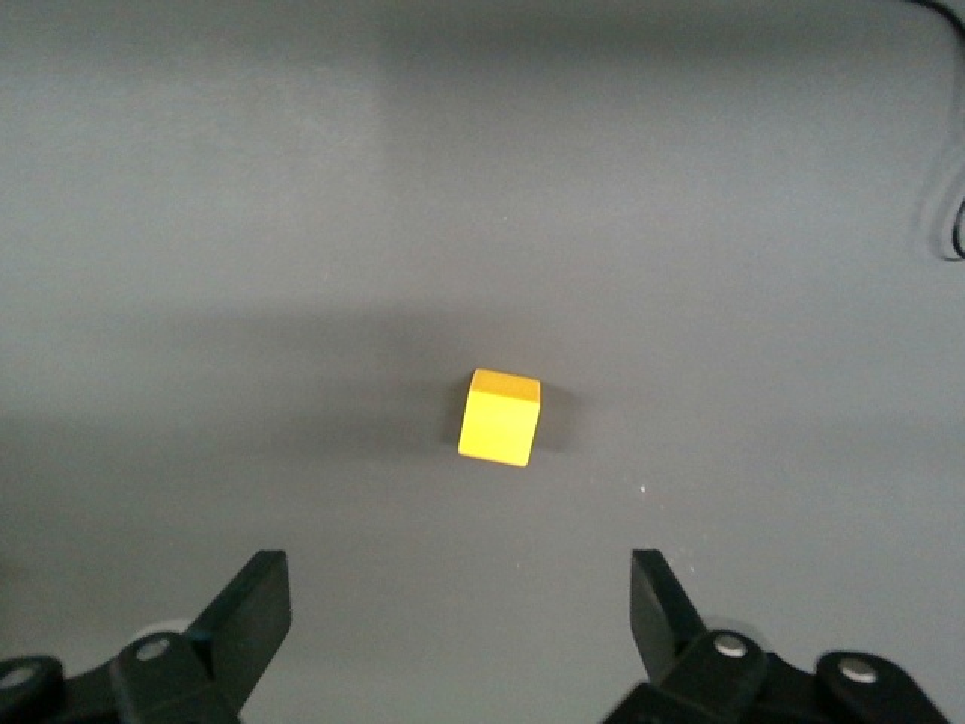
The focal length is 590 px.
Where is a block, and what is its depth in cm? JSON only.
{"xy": [501, 418], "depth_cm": 40.2}
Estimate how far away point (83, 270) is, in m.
0.447
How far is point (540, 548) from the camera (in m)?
0.489
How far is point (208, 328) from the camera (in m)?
0.453
